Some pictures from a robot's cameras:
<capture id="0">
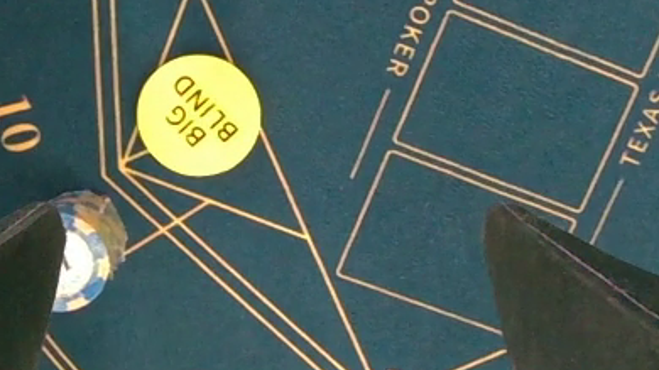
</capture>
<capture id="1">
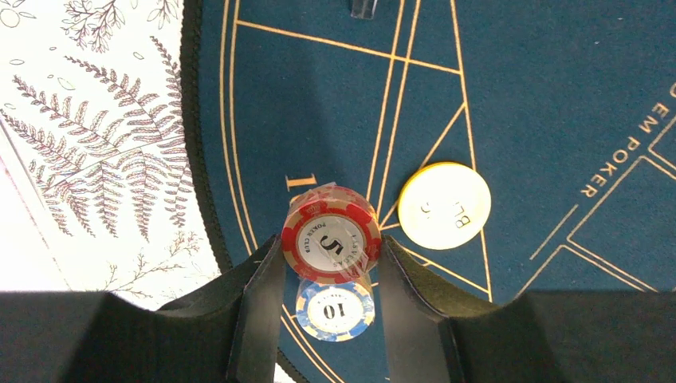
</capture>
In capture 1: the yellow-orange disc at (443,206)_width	5 centimeters.
